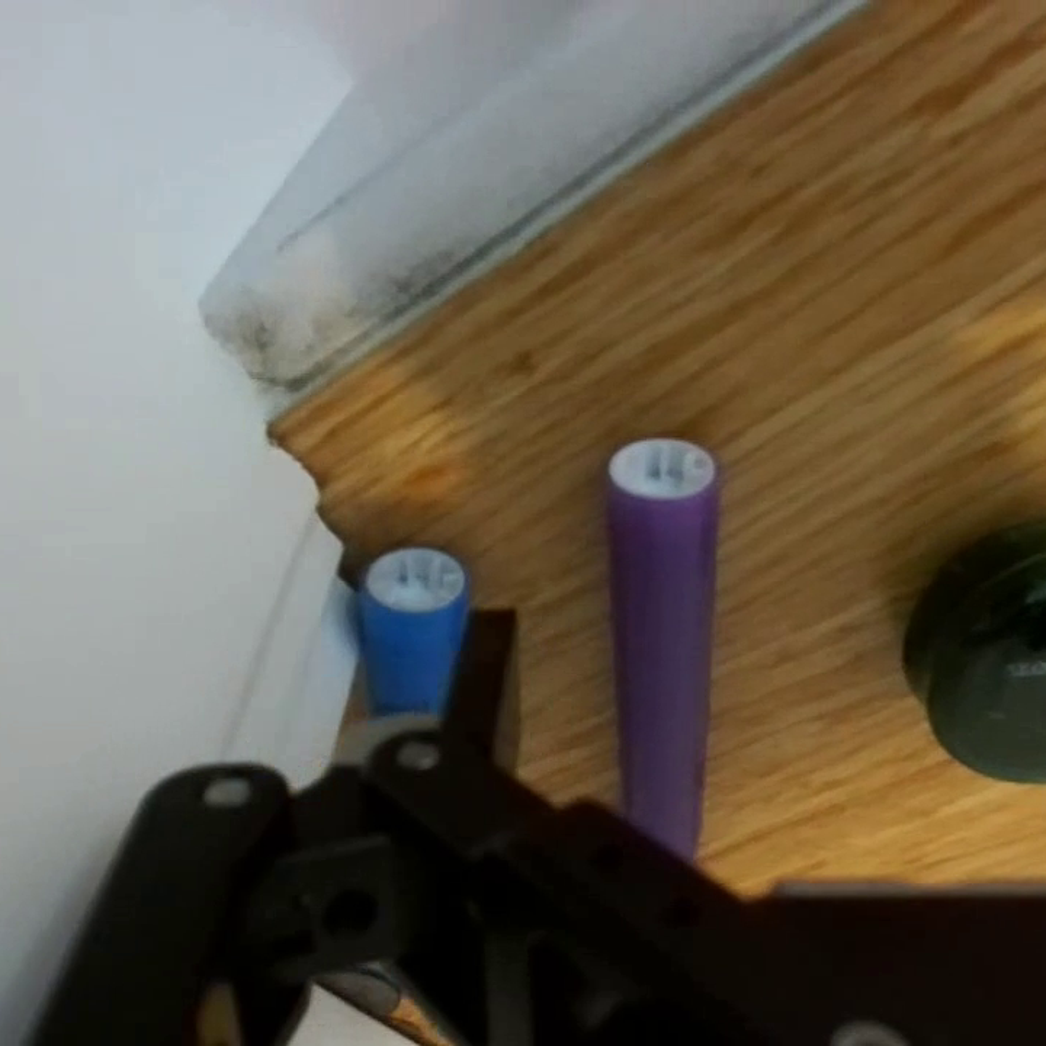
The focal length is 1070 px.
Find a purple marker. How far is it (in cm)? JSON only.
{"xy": [661, 491], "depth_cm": 16.1}
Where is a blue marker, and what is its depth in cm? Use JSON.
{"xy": [416, 590], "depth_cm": 17.7}
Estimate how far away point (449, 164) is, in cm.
15.3
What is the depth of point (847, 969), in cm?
7.8
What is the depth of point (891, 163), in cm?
14.3
